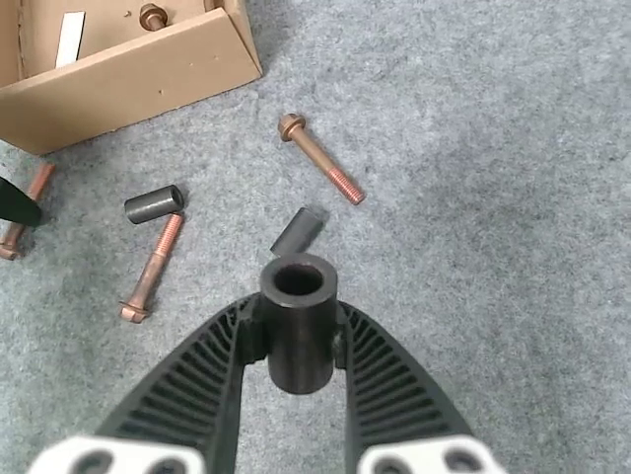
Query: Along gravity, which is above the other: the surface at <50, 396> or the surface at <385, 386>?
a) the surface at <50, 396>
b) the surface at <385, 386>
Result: b
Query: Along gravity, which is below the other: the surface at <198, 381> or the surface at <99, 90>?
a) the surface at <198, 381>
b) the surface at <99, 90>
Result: b
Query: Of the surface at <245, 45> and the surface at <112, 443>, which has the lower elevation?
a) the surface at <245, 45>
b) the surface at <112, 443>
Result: a
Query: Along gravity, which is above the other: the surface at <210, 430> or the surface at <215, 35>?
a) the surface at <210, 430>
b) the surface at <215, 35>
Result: a
